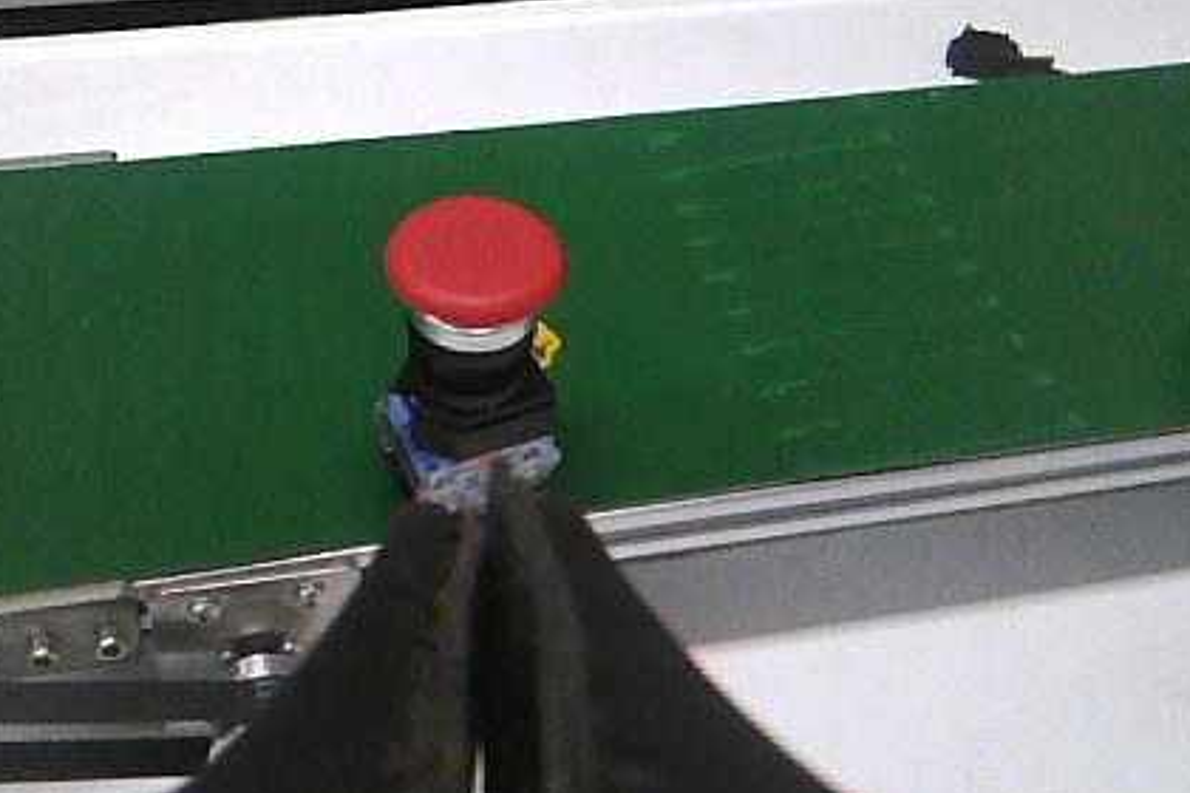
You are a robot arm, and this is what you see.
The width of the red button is 0.04 m.
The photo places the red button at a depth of 0.29 m.
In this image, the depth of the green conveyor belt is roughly 0.36 m.
